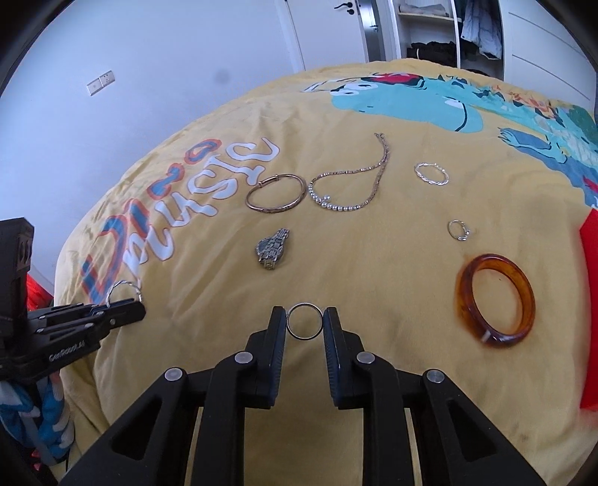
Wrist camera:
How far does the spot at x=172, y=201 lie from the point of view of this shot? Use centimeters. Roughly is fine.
The spot at x=172, y=201 lies at roughly 28 centimeters from the camera.
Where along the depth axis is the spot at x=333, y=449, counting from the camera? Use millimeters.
The z-distance from the camera to the spot at x=333, y=449 is 95 millimeters.
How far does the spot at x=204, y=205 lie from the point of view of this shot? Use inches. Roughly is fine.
The depth of the spot at x=204, y=205 is 10 inches.
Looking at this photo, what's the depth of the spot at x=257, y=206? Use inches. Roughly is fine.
In this image, the depth of the spot at x=257, y=206 is roughly 9 inches.
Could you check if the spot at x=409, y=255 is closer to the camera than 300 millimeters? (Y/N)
Y.
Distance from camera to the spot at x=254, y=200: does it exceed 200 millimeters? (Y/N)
Y.
